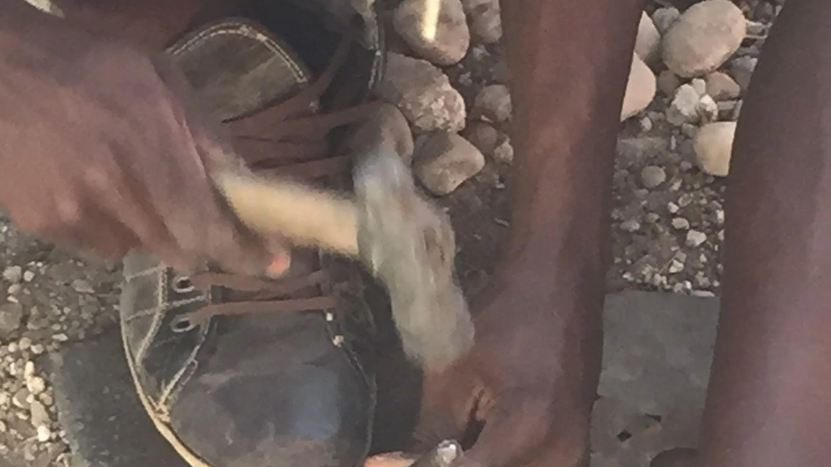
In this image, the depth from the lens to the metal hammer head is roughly 0.701 m.
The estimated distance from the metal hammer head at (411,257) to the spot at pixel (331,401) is 0.165 m.
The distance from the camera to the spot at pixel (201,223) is 0.653 m.
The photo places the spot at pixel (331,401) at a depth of 0.854 m.
